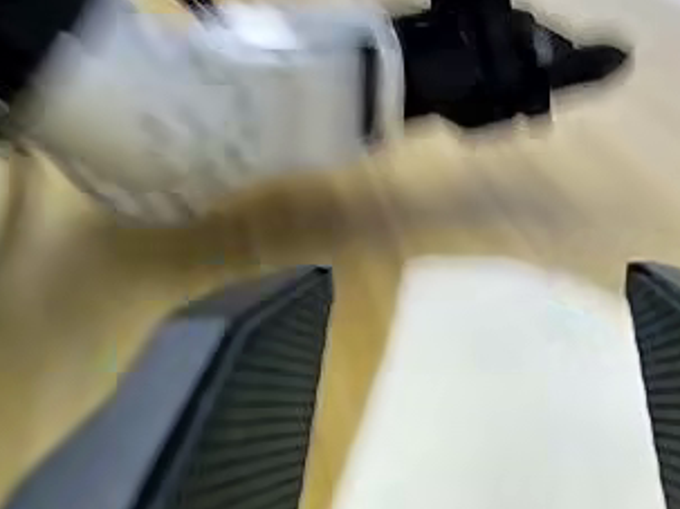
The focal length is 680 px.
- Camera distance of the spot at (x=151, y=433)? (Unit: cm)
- 6.4 cm.
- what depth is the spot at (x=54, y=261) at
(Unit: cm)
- 27.9 cm.
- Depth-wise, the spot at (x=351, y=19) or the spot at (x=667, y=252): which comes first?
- The spot at (x=351, y=19).
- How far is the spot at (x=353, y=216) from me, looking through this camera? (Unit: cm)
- 32.2 cm.
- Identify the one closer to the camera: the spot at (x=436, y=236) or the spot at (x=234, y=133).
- The spot at (x=234, y=133).
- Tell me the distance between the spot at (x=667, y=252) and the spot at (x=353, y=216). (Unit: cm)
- 16.3 cm.
